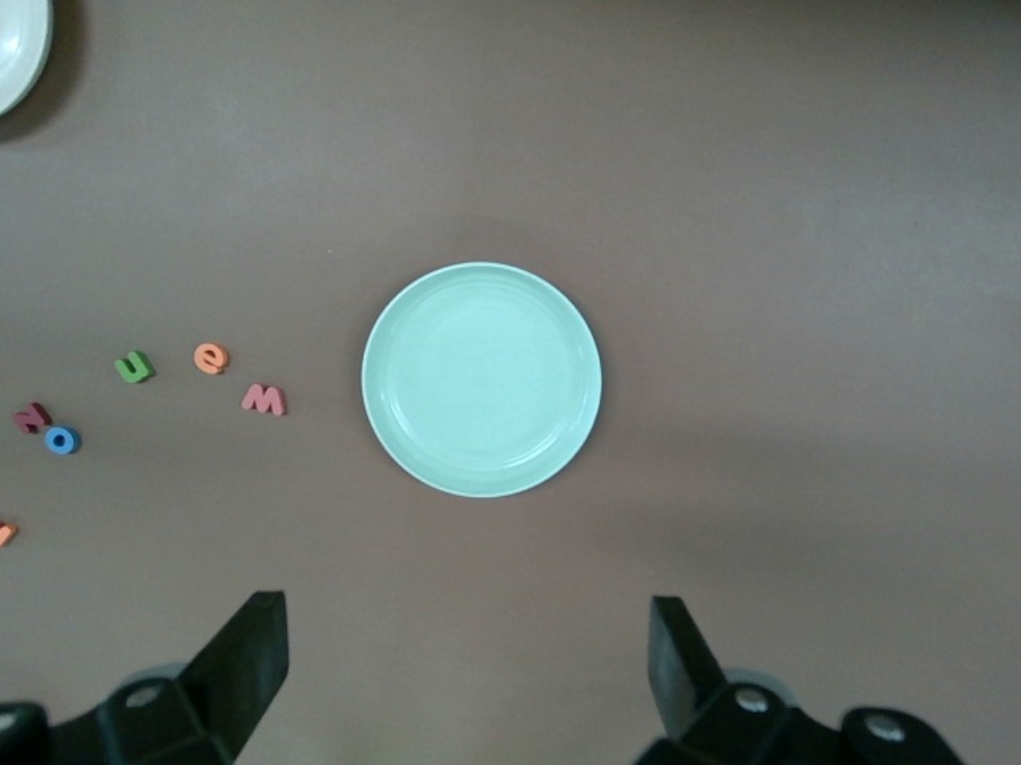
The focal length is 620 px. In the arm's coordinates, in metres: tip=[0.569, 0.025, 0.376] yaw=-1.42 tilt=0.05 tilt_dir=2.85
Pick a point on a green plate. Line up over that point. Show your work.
Green plate: pixel (480, 380)
Where the gripper would land: (506, 385)
Error right in the picture ≈ -0.022 m
Error up in the picture ≈ 0.005 m
Picture right, in the arm's axes = (cos(yaw), sin(yaw)) = (cos(-1.42), sin(-1.42)) = (0.150, -0.989)
Picture up, in the arm's axes = (-sin(yaw), cos(yaw)) = (0.989, 0.150)
Move = error right · picture right + error up · picture up = -0.022 · (0.150, -0.989) + 0.005 · (0.989, 0.150) = (0.002, 0.023) m
Target = tip + move = (0.569, 0.025) + (0.002, 0.023) = (0.571, 0.048) m
Distance to move = √(0.002² + 0.023²) = 0.023 m
Lined up before moving (within 0.02 m)? 0.023 ≥ 0.02, so no
